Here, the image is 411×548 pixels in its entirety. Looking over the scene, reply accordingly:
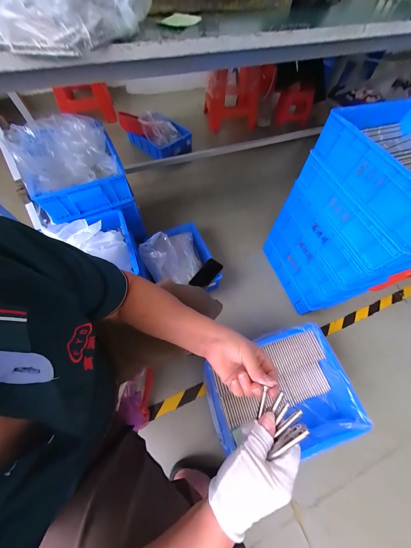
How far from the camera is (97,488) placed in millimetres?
296

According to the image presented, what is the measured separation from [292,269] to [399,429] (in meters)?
0.682

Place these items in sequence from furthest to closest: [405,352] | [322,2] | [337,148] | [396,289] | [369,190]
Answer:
[396,289] → [405,352] → [322,2] → [337,148] → [369,190]

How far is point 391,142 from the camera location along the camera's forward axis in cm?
56.0

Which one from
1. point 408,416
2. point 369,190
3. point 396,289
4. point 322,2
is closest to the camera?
point 369,190

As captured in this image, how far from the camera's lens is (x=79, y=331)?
0.787 feet

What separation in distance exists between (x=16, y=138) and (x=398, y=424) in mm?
1692

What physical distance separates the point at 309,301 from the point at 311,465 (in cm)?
58.7

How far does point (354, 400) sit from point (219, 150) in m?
1.299

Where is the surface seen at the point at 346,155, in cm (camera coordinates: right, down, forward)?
(37.5, -31.6, 50.4)

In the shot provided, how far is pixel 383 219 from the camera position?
45.1 centimetres

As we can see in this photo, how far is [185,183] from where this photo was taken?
1231mm

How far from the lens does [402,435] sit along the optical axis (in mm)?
671

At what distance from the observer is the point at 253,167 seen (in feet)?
4.015

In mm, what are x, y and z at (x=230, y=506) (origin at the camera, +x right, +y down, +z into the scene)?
(27, 251, 205)

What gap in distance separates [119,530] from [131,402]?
0.264 m

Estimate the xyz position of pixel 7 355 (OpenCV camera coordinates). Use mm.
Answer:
(-149, 62, 142)

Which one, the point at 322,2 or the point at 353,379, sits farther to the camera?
the point at 353,379

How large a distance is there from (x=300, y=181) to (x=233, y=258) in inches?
18.58

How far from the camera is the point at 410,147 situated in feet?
1.774

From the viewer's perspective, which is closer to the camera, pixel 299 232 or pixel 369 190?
pixel 369 190

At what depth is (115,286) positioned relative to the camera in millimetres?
315

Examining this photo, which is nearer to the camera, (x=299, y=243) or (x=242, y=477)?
(x=242, y=477)
